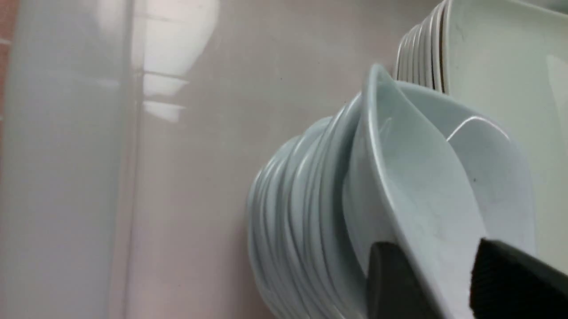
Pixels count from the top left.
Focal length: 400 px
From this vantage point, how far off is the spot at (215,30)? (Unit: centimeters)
28.5cm from the camera.
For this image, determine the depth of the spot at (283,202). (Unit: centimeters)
The spot at (283,202) sits about 16.2cm away.
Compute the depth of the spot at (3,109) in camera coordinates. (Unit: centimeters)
Roughly 22.0cm.
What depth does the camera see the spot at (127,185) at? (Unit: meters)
Close to 0.236m.
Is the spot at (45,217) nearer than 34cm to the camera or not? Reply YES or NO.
YES
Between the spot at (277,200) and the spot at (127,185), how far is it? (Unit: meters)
Just about 0.112m.
